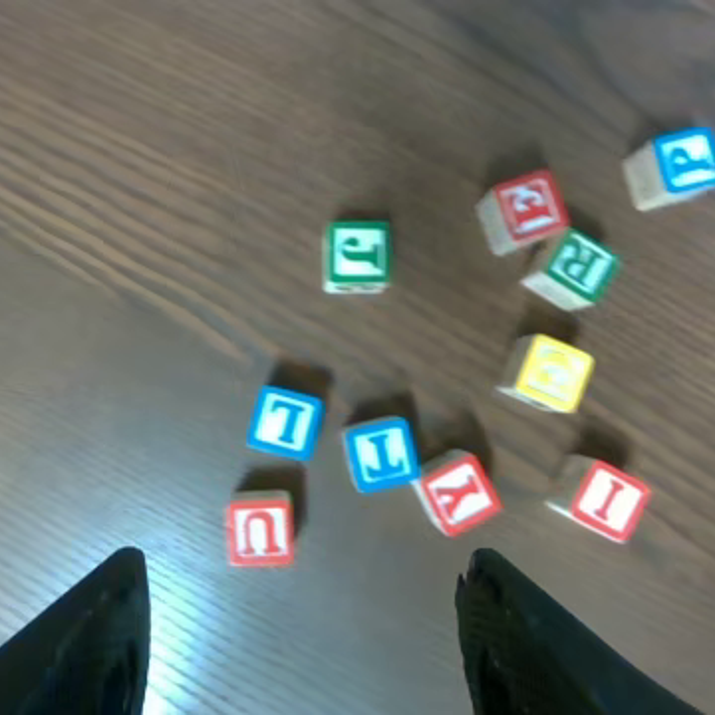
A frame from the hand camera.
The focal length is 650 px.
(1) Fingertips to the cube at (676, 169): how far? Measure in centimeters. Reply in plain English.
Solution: The gap from the gripper tips to the cube at (676, 169) is around 31.9 centimeters.
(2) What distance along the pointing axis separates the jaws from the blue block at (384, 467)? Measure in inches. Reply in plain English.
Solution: Depth-wise, along the approach, the blue block at (384, 467) lies in front of the fingers by 7.2 inches.
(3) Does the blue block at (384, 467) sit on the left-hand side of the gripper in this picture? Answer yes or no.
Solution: no
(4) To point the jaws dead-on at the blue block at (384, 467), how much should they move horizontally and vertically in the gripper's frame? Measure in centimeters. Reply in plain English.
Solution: The in-plane displacement from the gripper axis to the blue block at (384, 467) amounts to 4.1 centimeters right and 11.0 centimeters down.
